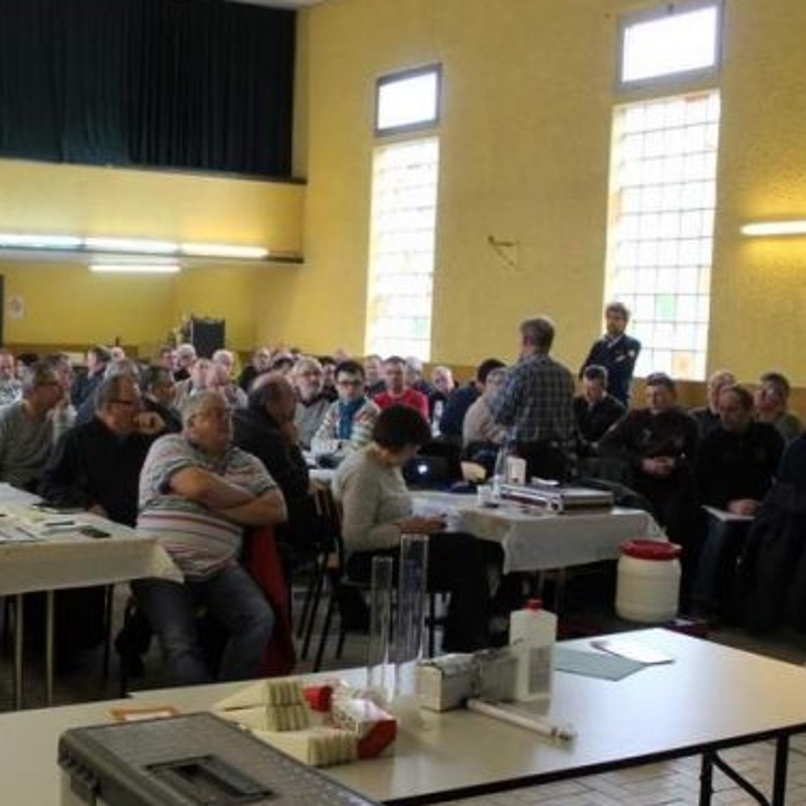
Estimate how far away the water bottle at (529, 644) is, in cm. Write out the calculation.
Edges: (533, 599), (533, 701)
True size ≈ 21.1 cm
Size in the image = 701 − 599 = 102 px
Focal length ≈ 1310 px
Distance = focal length × true size ÷ size in the image = 1310 × 21.1 ÷ 102 = 271.0 cm
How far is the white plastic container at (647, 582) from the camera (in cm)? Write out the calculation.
Edges: (647, 539), (647, 624)
True size ≈ 35.7 cm
Size in the image = 624 − 539 = 85 px
Distance = focal length × true size ÷ size in the image = 1310 × 35.7 ÷ 85 = 550.2 cm
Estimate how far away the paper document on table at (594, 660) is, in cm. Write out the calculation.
Edges: (553, 649), (646, 668)
True size ≈ 21.7 cm
Size in the image = √((646 − 553)² + (668 − 649)²) = 95 px
Distance = focal length × true size ÷ size in the image = 1310 × 21.7 ÷ 95 = 299.2 cm
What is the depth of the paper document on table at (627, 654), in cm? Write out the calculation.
Edges: (594, 639), (671, 663)
True size ≈ 19.3 cm
Size in the image = √((671 − 594)² + (663 − 639)²) = 81 px
Distance = focal length × true size ÷ size in the image = 1310 × 19.3 ÷ 81 = 312.1 cm
